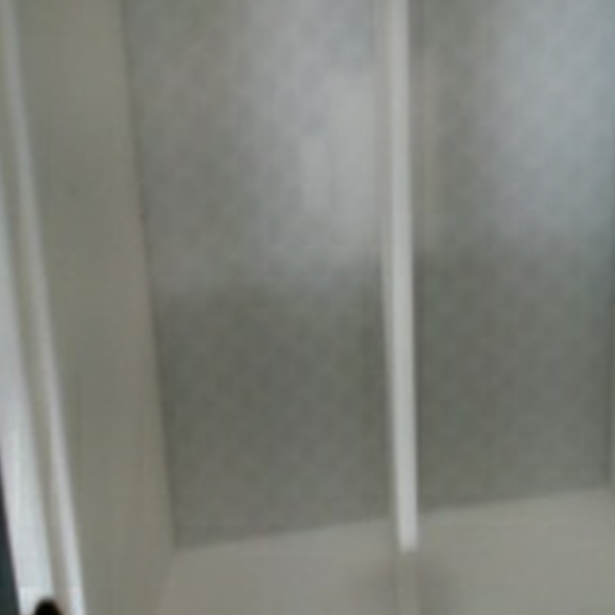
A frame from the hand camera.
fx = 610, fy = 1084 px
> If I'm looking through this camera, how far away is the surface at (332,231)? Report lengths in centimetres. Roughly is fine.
16 centimetres
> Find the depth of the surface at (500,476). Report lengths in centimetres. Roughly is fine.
17 centimetres
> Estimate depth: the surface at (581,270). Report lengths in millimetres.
162 millimetres
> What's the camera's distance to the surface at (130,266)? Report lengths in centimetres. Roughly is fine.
15 centimetres
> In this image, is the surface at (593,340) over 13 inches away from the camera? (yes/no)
No
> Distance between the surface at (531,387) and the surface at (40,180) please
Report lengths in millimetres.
125 millimetres
